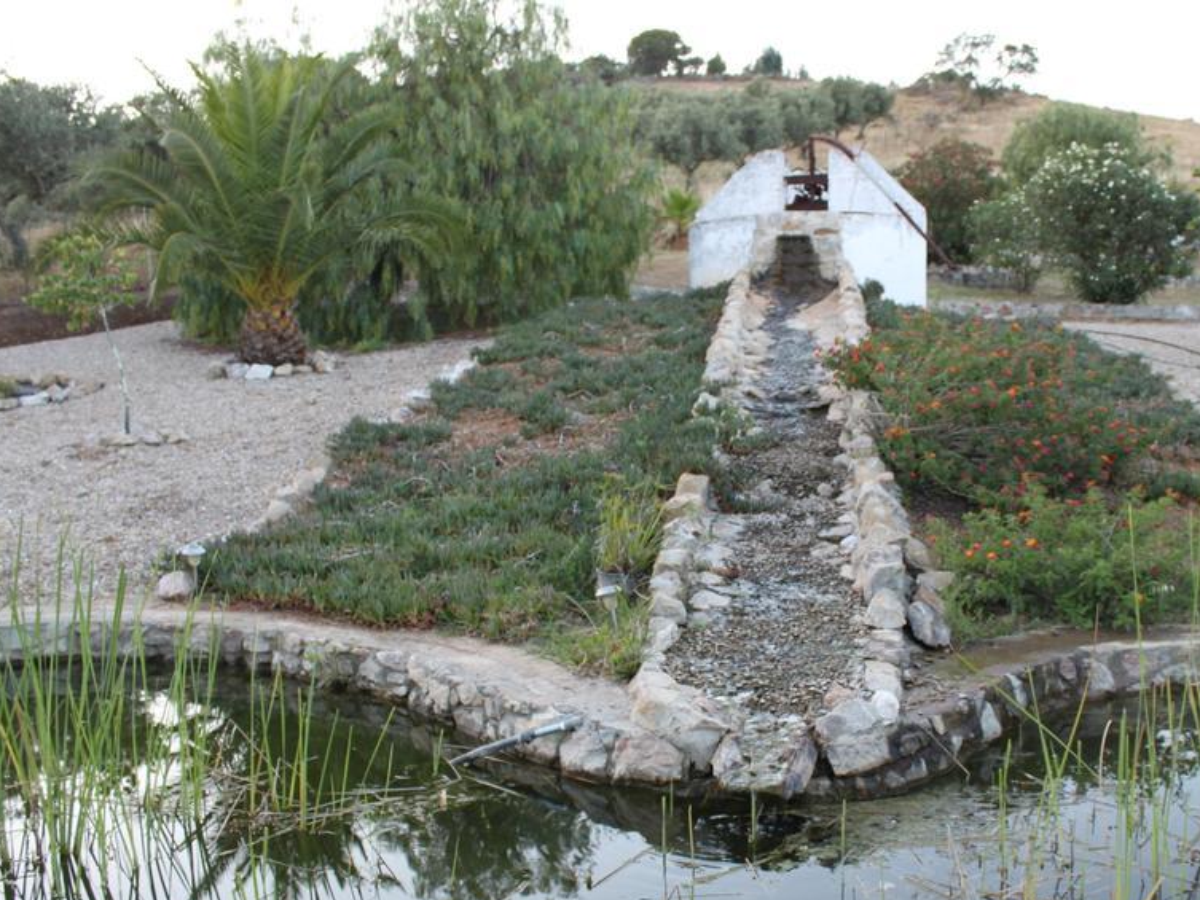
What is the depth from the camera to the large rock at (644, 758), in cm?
594.1
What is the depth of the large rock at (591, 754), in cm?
607.4
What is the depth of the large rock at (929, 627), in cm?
709.0
